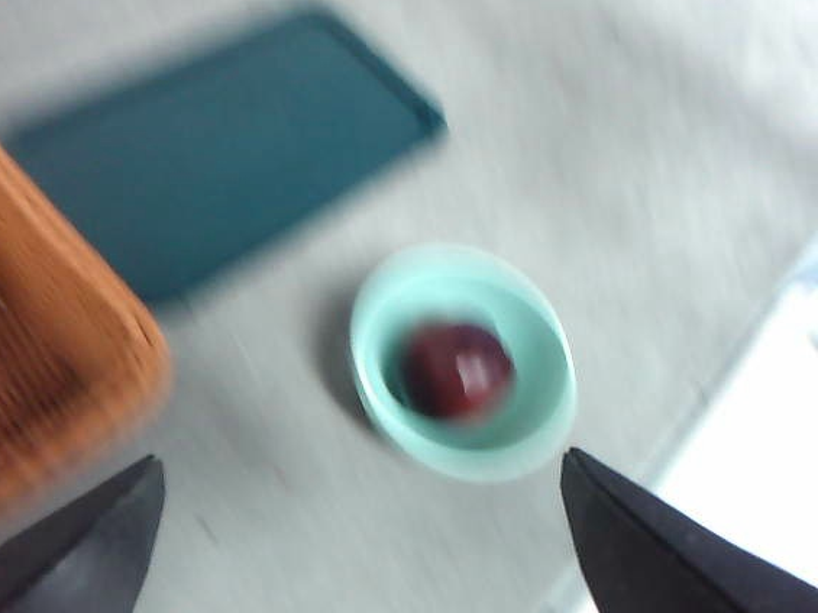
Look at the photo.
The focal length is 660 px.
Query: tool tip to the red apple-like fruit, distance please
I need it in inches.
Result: 8.6
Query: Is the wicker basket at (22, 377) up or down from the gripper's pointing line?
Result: down
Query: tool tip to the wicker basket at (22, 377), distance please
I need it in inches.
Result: 10.4
